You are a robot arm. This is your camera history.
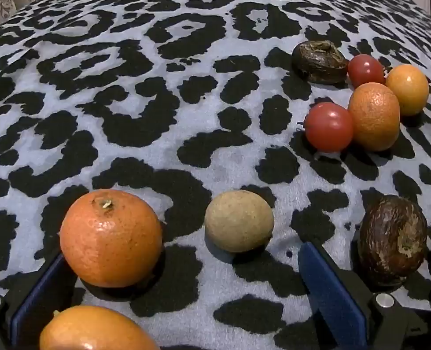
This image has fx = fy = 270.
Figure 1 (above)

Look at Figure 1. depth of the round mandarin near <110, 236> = 83 mm
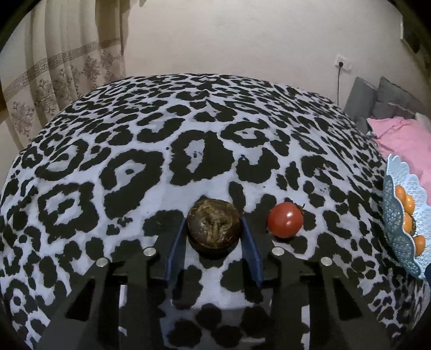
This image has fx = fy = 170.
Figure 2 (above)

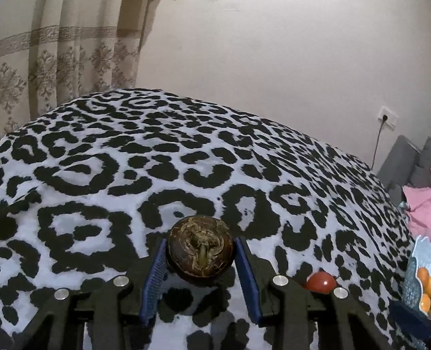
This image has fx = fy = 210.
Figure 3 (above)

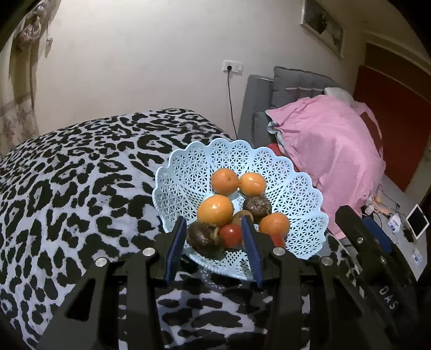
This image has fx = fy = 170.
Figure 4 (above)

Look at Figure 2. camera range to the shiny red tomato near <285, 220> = 113 mm
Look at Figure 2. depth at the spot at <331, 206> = 144 mm
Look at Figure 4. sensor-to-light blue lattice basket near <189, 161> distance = 235 mm
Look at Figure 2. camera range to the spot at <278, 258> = 70 mm
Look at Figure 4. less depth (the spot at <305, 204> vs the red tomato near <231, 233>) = the red tomato near <231, 233>
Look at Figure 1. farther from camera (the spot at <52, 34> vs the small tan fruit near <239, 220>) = the spot at <52, 34>
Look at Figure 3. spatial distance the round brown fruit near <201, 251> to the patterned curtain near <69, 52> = 690 mm
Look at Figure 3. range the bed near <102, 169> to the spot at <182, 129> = 148 mm
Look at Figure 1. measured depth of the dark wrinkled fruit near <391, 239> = 95 mm
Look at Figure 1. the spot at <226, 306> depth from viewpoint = 97 mm
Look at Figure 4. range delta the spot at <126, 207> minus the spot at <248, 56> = -862 mm
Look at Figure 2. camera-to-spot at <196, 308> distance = 86 mm
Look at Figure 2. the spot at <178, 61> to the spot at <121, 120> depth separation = 640 mm
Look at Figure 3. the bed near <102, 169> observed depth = 196 mm
